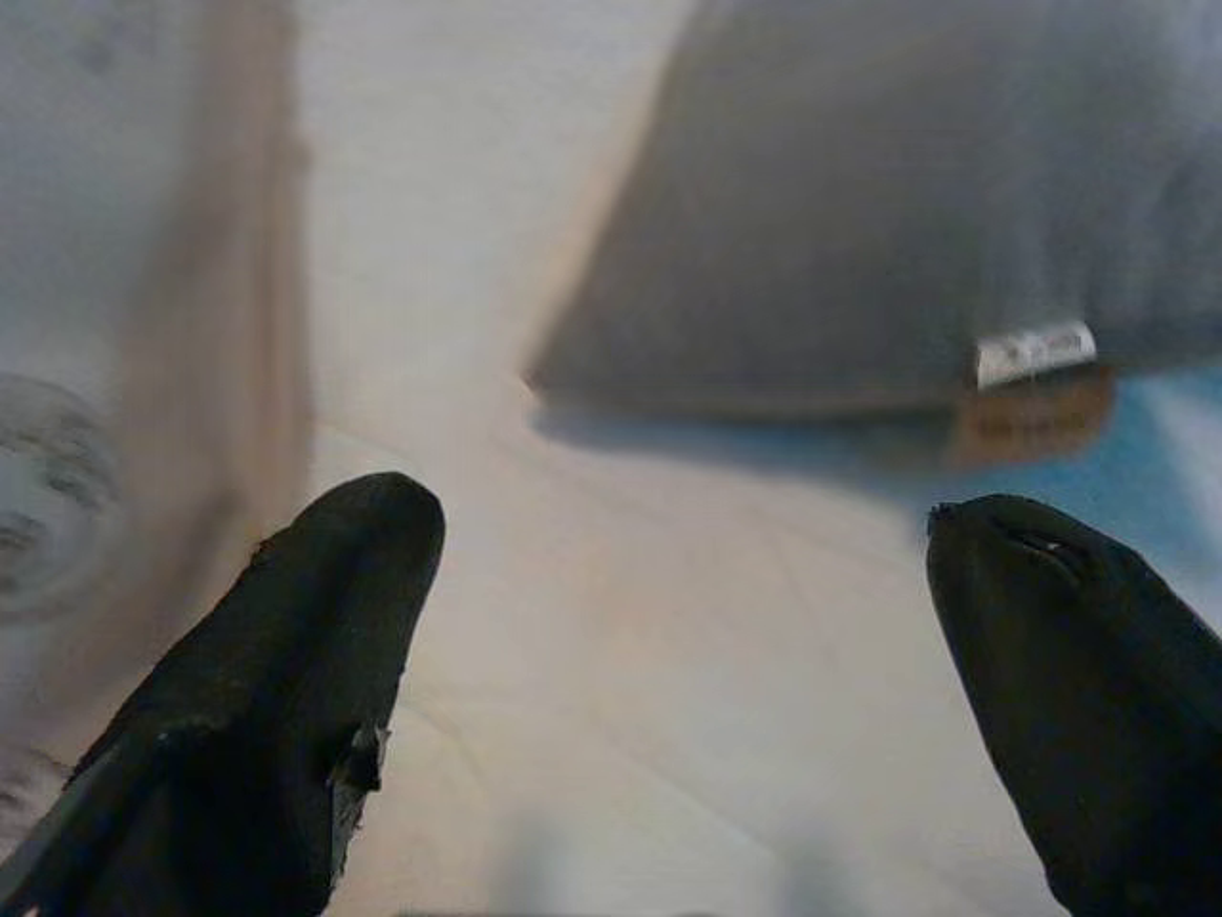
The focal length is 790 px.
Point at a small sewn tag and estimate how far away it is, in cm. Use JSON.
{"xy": [1032, 352], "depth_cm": 22.7}
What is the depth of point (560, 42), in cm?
57.5
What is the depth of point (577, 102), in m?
0.517
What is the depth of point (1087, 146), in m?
0.210
